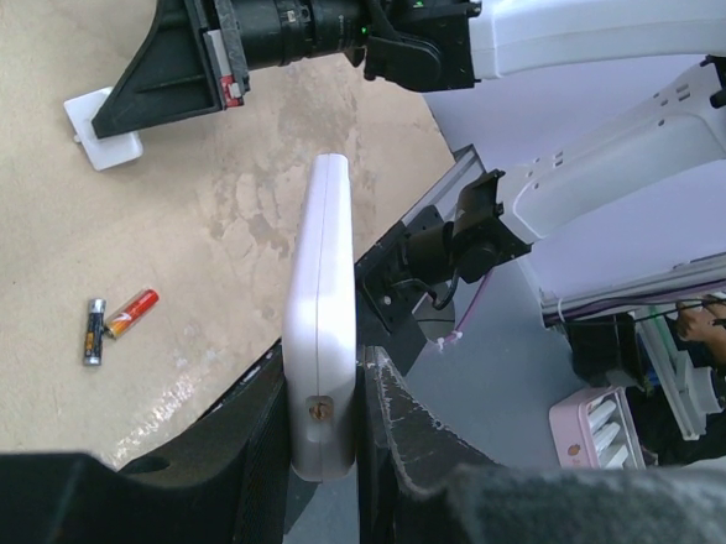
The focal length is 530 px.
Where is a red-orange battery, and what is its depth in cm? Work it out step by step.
Location: (144, 299)
Edge pixels: (107, 334), (154, 290)
Size in pixels = √((154 - 107)² + (334 - 290)²) = 64 px
True size ≈ 4.3 cm
Distance = focal length · true size / size in pixels = 530 · 4.3 / 64 = 35.6 cm
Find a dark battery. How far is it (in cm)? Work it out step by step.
Location: (97, 306)
Edge pixels: (91, 365), (97, 299)
Size in pixels = √((97 - 91)² + (365 - 299)²) = 66 px
True size ≈ 4.2 cm
Distance = focal length · true size / size in pixels = 530 · 4.2 / 66 = 33.7 cm
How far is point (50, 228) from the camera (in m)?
0.33
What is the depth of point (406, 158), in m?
0.69
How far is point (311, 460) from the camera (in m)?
0.12
